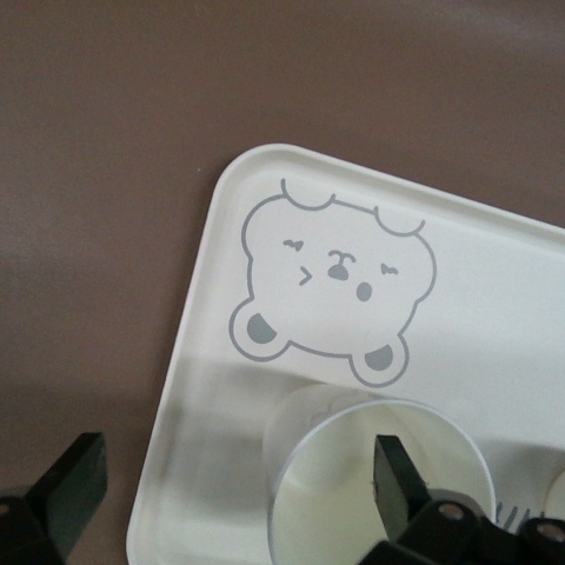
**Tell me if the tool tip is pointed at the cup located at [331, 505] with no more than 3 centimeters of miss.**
No.

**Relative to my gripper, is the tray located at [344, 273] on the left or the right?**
To bring the tool in line with the tray located at [344, 273], nudge it right.

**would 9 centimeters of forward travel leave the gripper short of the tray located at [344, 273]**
No.

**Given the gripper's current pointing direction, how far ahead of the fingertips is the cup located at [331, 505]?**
Depth-wise, along the approach, the cup located at [331, 505] lies in front of the fingers by 5.4 centimeters.

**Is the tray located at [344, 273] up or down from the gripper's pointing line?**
In the gripper's frame, the vertical direction toward the tray located at [344, 273] is up.

